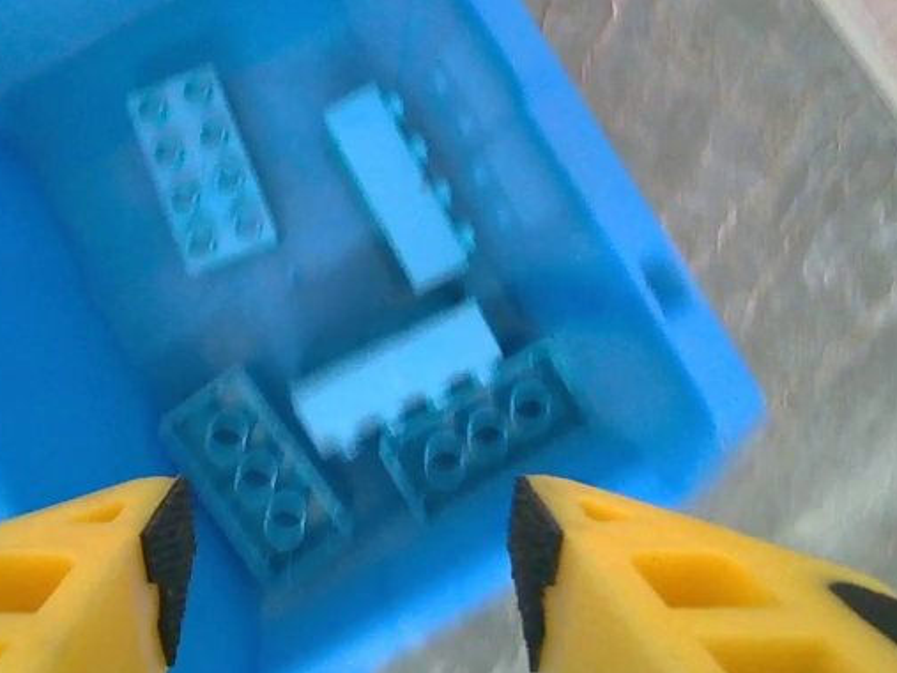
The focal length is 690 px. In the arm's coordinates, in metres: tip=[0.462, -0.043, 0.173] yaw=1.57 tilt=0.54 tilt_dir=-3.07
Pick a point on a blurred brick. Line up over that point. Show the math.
Blurred brick: pixel (397, 378)
Where the gripper would land: (367, 396)
Error right in the picture: about 0.009 m
Error up in the picture: about 0.005 m
Picture right, in the arm's axes = (cos(yaw), sin(yaw)) = (cos(1.57), sin(1.57)) = (0.001, 1.000)
Picture up, in the arm's axes = (-sin(yaw), cos(yaw)) = (-1.000, 0.001)
Move = error right * picture right + error up * picture up = 0.009 * (0.001, 1.000) + 0.005 * (-1.000, 0.001) = (-0.005, 0.009) m
Goal = tip + move = (0.462, -0.043) + (-0.005, 0.009) = (0.457, -0.034) m
Length of the move = sqrt((-0.005)^2 + 0.009^2) = 0.010 m
Lined up before moving (within 0.02 m)? 0.010 < 0.02, so yes
